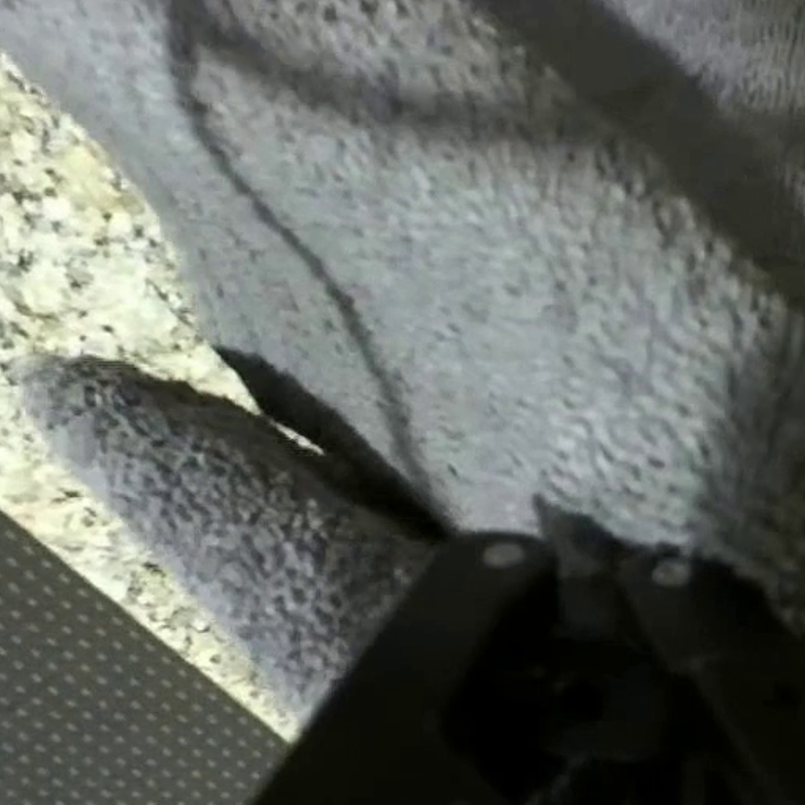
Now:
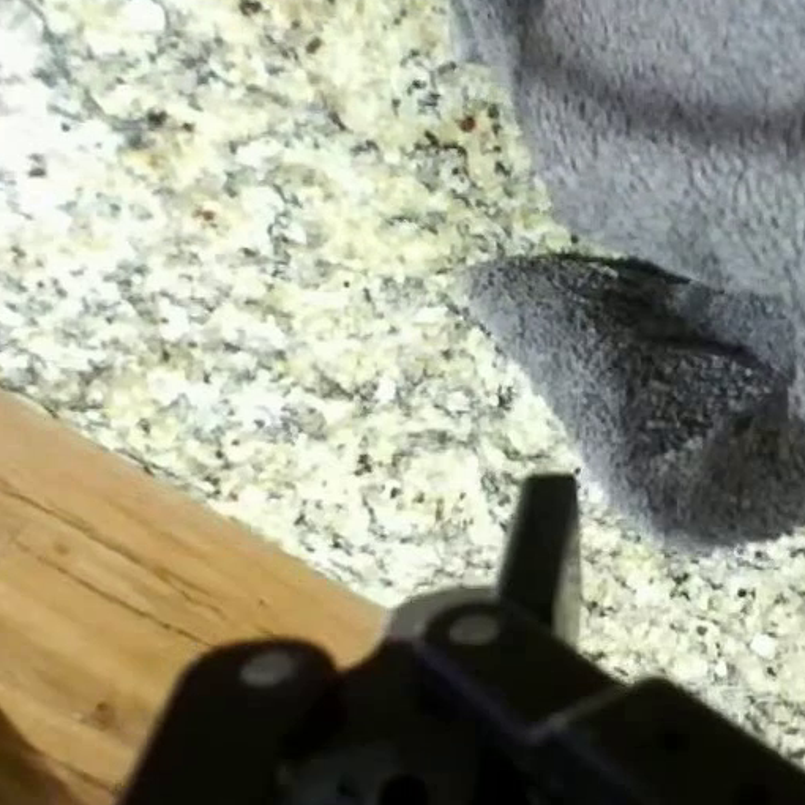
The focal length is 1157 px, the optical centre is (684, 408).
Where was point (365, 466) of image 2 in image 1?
out of view
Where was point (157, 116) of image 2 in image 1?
out of view
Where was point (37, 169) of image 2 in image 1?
out of view
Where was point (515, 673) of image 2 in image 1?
on the gripper
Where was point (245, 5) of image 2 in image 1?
out of view
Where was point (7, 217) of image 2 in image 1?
out of view
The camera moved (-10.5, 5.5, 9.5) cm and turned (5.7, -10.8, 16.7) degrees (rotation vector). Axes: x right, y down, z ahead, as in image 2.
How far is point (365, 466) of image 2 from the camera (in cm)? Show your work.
In image 1: out of view, so can't triangulate
Depth ≈ 38.9 cm
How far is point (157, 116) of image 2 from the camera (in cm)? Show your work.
In image 1: out of view, so can't triangulate
Depth ≈ 34.7 cm
